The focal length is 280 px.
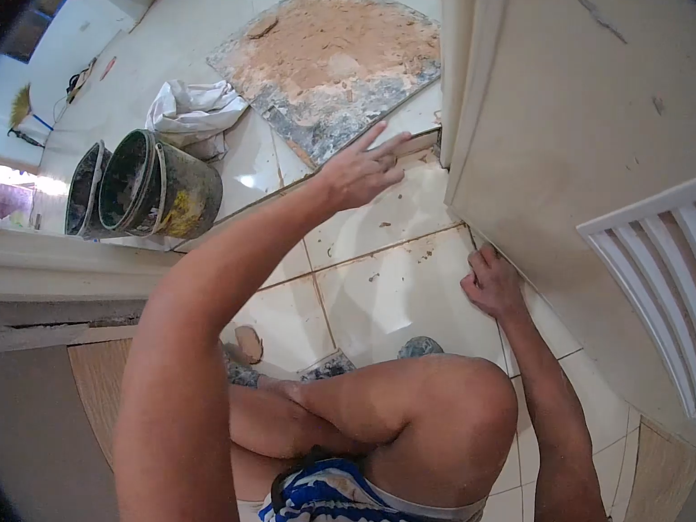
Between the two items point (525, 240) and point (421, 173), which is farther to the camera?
point (421, 173)

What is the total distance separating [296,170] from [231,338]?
1.261ft

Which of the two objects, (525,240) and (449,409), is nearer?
(449,409)

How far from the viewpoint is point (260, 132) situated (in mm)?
496

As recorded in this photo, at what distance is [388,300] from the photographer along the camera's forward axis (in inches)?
19.28

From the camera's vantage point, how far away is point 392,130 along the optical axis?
430 mm

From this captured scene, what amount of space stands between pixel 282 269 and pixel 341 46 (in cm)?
48.5

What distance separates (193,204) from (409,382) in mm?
452

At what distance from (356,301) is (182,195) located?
14.48 inches

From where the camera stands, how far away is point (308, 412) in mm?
409

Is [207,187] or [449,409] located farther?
[207,187]

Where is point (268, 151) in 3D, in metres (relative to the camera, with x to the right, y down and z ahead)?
(-0.155, -0.211, 0.491)

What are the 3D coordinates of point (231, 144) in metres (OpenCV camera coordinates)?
(-0.249, -0.246, 0.515)

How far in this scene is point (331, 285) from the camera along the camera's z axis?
20.43 inches

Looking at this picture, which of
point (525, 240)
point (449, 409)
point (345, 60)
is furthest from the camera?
point (345, 60)

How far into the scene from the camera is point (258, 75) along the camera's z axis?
494mm

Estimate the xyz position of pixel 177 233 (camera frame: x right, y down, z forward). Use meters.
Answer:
(-0.326, -0.055, 0.456)

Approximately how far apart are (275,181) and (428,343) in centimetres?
38.2

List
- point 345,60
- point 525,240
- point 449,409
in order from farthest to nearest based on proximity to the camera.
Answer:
point 345,60, point 525,240, point 449,409

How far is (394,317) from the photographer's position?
0.484 m

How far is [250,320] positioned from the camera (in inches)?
22.08

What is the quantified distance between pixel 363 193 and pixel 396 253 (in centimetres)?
14.5

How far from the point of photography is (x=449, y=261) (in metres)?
0.463
